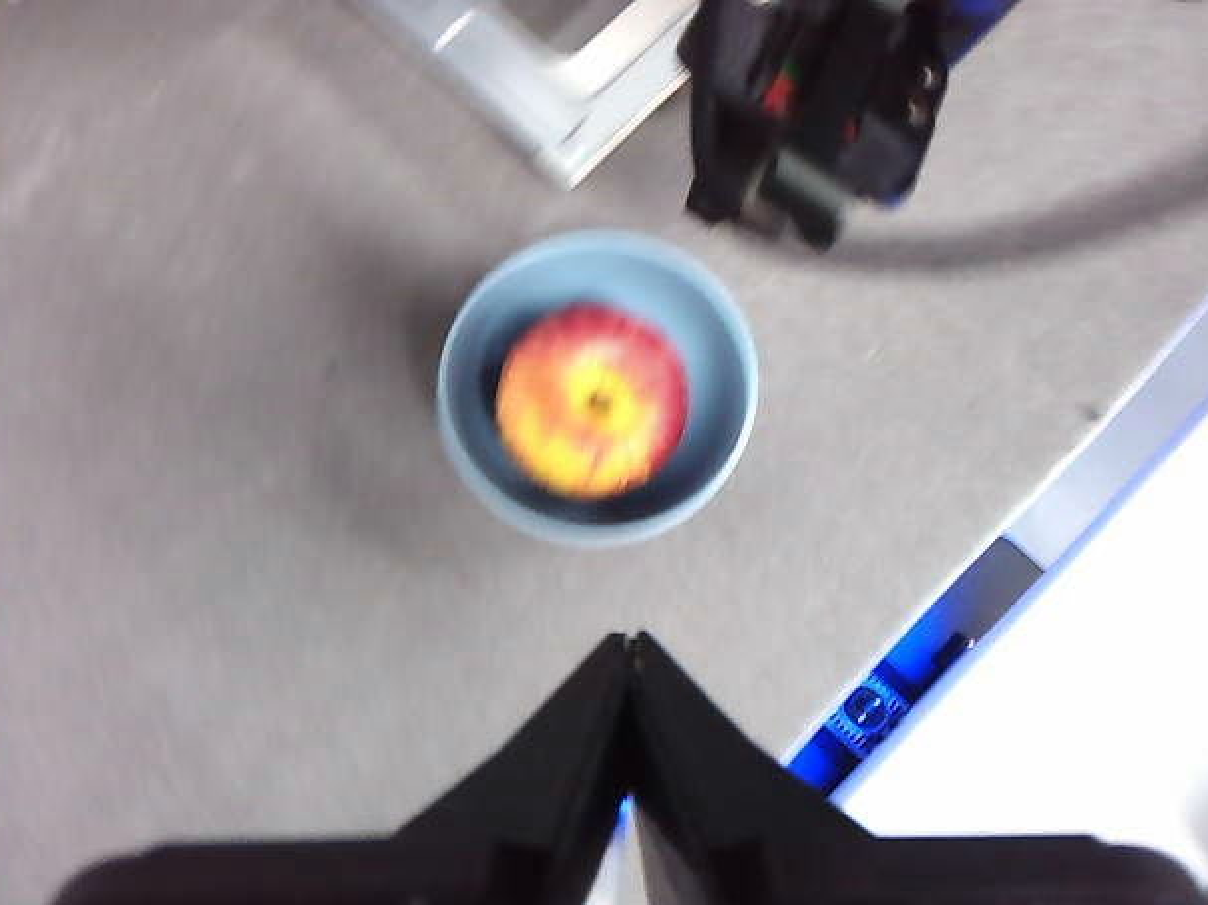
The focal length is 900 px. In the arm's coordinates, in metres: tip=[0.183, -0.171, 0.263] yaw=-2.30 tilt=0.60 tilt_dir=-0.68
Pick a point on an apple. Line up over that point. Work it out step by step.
Apple: pixel (594, 386)
Going straight down, the gripper lands at: (653, 698)
Gap right in the picture ≈ -0.021 m
Gap up in the picture ≈ 0.112 m
Picture right, in the arm's axes = (cos(yaw), sin(yaw)) = (cos(-2.30), sin(-2.30)) = (-0.666, -0.746)
Picture up, in the arm's axes = (-sin(yaw), cos(yaw)) = (0.746, -0.666)
Move = gap right * picture right + gap up * picture up = -0.021 * (-0.666, -0.746) + 0.112 * (0.746, -0.666) = (0.098, -0.059) m
Goal = tip + move = (0.183, -0.171) + (0.098, -0.059) = (0.281, -0.230) m
Length of the move = sqrt(0.098^2 + (-0.059)^2) = 0.114 m
Lined up to begin with (within 0.02 m)? 0.114 >= 0.02, so no
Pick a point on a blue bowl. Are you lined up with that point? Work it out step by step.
Blue bowl: pixel (623, 269)
Going straight down, the gripper lands at: (653, 698)
Gap right in the picture ≈ -0.010 m
Gap up in the picture ≈ 0.168 m
Picture right, in the arm's axes = (cos(yaw), sin(yaw)) = (cos(-2.30), sin(-2.30)) = (-0.666, -0.746)
Picture up, in the arm's axes = (-sin(yaw), cos(yaw)) = (0.746, -0.666)
Move = gap right * picture right + gap up * picture up = -0.010 * (-0.666, -0.746) + 0.168 * (0.746, -0.666) = (0.132, -0.104) m
Goal = tip + move = (0.183, -0.171) + (0.132, -0.104) = (0.315, -0.275) m
Length of the move = sqrt(0.132^2 + (-0.104)^2) = 0.168 m
Lined up (within 0.02 m)? 0.168 >= 0.02, so no
